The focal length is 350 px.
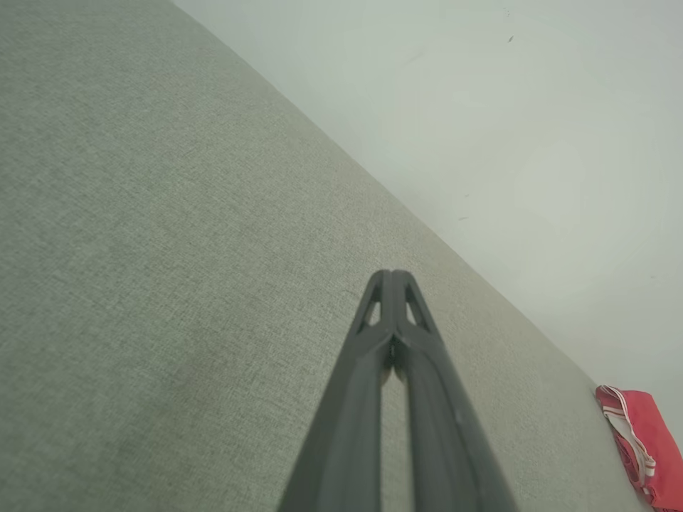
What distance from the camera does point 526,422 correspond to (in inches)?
12.72

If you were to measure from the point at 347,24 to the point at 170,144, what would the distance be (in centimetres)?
41.5

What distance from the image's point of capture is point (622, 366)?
0.820m

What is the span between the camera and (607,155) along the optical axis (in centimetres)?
55.0

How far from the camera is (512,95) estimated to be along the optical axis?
530mm

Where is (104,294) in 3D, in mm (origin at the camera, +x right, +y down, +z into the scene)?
(-108, 17, 169)

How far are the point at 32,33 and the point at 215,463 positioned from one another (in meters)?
0.296

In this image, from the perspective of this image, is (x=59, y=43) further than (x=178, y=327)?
Yes

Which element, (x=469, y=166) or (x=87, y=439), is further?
(x=469, y=166)

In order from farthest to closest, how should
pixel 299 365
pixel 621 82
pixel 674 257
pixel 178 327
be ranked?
pixel 674 257
pixel 621 82
pixel 299 365
pixel 178 327

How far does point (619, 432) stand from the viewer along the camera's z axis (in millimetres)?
487

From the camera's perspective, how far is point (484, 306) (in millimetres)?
422

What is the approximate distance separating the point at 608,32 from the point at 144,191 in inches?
25.12

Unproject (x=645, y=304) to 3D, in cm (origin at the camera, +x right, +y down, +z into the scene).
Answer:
(68.4, 11.0, 70.5)

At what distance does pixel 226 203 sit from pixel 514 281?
67.8cm

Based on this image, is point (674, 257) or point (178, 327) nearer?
point (178, 327)

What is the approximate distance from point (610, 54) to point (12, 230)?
700 millimetres

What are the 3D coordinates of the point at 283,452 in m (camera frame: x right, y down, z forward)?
(-0.028, 0.097, 0.178)

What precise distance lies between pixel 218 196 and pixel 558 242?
669 mm

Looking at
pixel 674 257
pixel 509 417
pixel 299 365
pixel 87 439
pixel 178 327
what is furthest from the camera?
pixel 674 257

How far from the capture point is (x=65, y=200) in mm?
181

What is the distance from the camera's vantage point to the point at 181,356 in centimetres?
17.4

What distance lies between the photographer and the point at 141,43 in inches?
11.92
